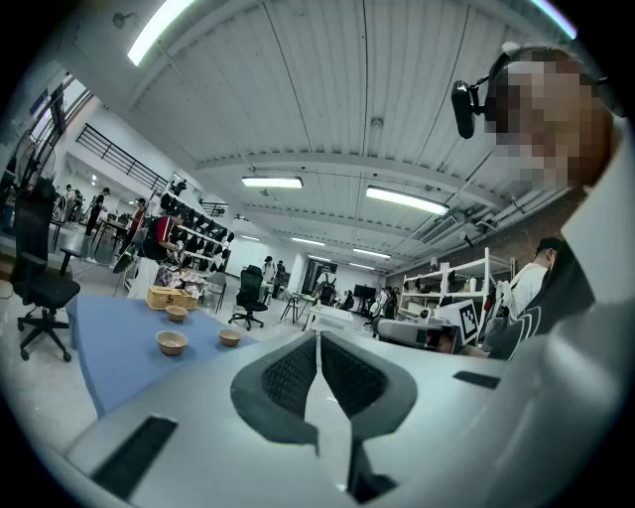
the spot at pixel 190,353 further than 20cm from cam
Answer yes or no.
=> Yes.
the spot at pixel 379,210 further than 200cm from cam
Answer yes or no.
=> Yes.
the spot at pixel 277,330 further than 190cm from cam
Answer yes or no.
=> Yes.
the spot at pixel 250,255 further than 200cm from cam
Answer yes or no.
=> Yes.
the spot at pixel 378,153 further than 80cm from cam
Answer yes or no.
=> Yes.
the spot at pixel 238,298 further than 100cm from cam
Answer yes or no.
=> Yes.
